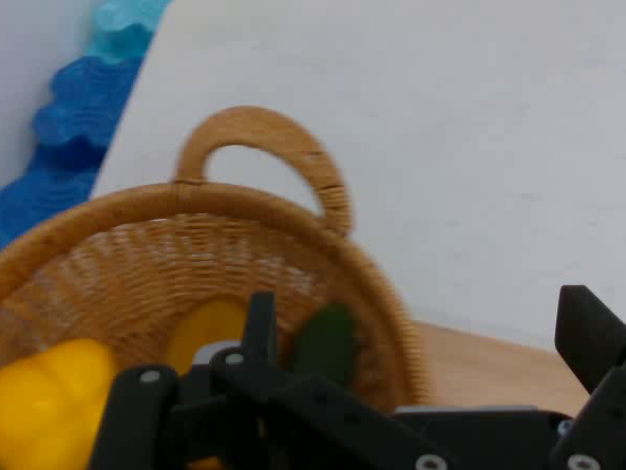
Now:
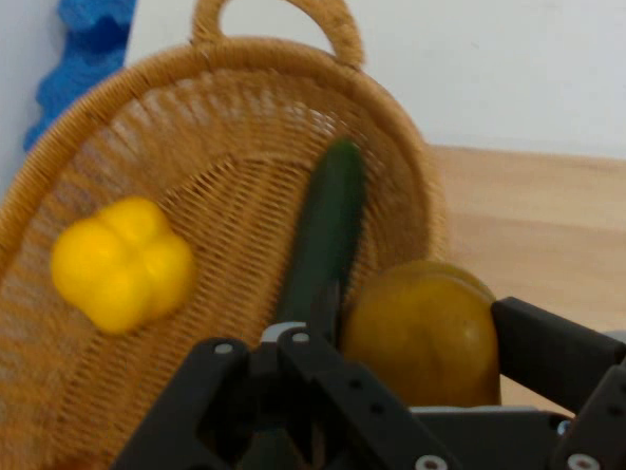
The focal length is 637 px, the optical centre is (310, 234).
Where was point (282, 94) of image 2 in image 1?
[260, 246]
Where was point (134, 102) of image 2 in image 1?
[100, 234]
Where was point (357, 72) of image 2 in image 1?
[343, 237]
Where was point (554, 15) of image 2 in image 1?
[532, 201]
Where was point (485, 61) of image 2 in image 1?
[463, 236]
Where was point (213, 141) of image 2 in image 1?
[179, 282]
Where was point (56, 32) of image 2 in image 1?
[26, 143]
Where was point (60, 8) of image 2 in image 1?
[35, 121]
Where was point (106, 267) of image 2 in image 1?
[37, 422]
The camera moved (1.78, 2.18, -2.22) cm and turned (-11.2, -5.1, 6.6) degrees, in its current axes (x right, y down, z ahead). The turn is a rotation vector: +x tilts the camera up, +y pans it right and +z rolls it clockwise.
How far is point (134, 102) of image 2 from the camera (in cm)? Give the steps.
Match in image 1: (100, 234)
Lens distortion: small
Without the rotation = (100, 234) rotated by (11.2, 5.1, -6.6) degrees = (153, 131)
Disparity in y = 131 − 102 = 29 px
Pixels from centre = 131 − 234 = -103 px
Depth = (focal length × move down − pixels from centre × move ahead) ÷ disparity = (637 × 2.18 − (-103) × (-2.22)) ÷ 29 = (1388.66 − 228.66) ÷ 29 = 1160 ÷ 29 = 40.0 cm
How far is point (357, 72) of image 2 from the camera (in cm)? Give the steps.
Match in image 1: (343, 237)
Lens distortion: small
Without the rotation = (343, 237) rotated by (11.2, 5.1, -6.6) degrees = (394, 103)
Disparity in x = 394 − 357 = 37 px
Pixels from centre = 394 − 310 = 84 px
Depth = (focal length × move right − pixels from centre × move ahead) ÷ disparity = (637 × 1.78 − 84 × (-2.22)) ÷ 37 = (1133.86 − (-186.48)) ÷ 37 = 1320.34 ÷ 37 = 35.7 cm
